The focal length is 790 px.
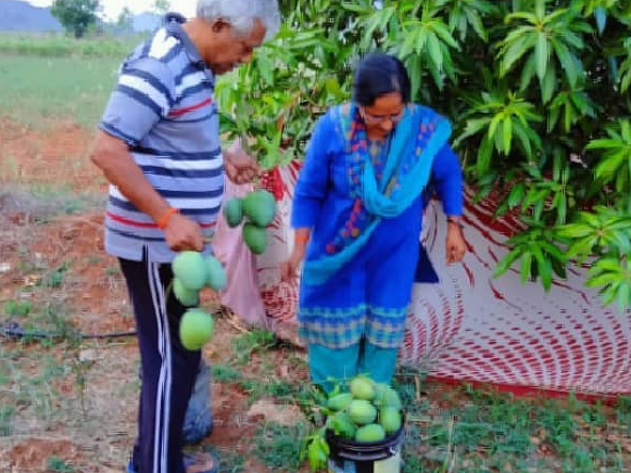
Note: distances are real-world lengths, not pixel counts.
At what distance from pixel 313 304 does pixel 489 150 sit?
2.64ft

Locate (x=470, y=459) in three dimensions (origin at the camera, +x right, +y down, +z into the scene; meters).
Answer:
(0.57, 0.82, 2.89)

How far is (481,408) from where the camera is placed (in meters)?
3.23

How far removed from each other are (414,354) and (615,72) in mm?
1449

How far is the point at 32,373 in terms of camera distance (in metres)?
3.46

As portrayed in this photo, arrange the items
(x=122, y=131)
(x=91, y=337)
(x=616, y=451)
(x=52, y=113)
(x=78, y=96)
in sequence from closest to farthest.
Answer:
(x=122, y=131)
(x=616, y=451)
(x=91, y=337)
(x=52, y=113)
(x=78, y=96)

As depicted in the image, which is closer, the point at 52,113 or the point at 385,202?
the point at 385,202

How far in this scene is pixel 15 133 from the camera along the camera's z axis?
366 inches

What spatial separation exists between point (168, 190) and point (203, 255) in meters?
0.21

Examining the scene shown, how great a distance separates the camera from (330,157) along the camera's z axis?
259 cm

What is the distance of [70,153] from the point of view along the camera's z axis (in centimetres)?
821

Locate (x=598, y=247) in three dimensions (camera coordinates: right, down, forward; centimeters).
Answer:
(104, 4, 286)

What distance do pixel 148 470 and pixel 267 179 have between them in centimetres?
173

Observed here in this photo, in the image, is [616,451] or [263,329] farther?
[263,329]

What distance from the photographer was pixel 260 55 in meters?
3.03

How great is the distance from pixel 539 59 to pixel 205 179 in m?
1.04

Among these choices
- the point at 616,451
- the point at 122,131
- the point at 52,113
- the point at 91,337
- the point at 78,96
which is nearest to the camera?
the point at 122,131

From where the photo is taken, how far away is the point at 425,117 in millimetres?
2559

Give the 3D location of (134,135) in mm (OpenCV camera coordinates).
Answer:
(-452, -254, 1992)

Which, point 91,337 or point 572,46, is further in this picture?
point 91,337

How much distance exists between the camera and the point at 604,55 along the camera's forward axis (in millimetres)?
2672

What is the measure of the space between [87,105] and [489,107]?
1010 centimetres

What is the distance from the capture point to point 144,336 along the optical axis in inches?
90.6
